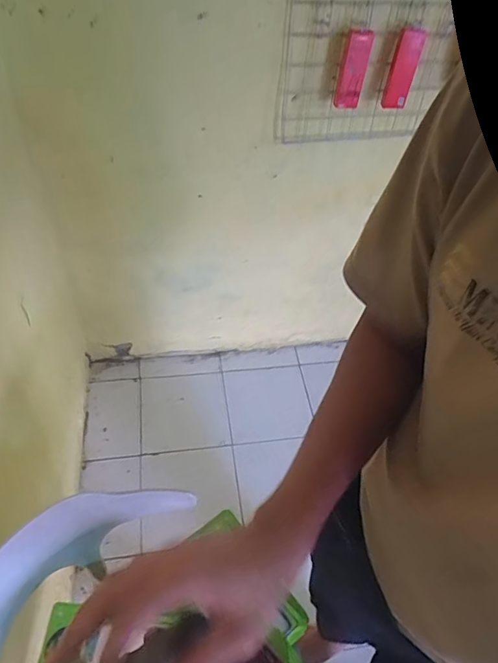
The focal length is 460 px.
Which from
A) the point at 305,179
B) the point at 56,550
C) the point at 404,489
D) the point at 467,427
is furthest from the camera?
the point at 305,179

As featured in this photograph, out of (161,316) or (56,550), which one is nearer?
(56,550)

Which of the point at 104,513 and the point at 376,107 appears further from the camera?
the point at 376,107

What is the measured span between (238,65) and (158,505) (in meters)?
0.985

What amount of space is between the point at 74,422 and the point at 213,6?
1115 millimetres

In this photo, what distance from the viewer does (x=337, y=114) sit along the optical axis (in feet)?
3.649

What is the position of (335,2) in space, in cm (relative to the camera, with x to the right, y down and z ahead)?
(17.8, -67.7, 94.9)

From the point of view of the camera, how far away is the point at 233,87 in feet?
3.692

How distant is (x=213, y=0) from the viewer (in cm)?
94.6

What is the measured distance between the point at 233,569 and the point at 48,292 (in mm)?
1240

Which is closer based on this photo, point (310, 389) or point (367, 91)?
point (367, 91)

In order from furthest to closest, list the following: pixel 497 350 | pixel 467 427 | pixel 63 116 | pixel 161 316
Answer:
pixel 161 316
pixel 63 116
pixel 467 427
pixel 497 350

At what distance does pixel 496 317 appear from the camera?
0.270 m

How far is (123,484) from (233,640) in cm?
117.8

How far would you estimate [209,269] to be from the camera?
1.423 meters

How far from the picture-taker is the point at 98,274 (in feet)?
4.544

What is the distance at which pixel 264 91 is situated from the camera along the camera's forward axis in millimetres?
1186

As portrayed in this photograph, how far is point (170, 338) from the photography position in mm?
1627

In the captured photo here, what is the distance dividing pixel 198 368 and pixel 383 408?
4.293 ft

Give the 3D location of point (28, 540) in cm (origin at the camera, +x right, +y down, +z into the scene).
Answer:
(-30.7, 29.2, 64.4)

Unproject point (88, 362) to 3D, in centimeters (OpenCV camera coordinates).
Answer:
(-56.6, 11.1, 162.7)

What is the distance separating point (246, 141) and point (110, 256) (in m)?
0.506

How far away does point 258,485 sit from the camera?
142.6cm
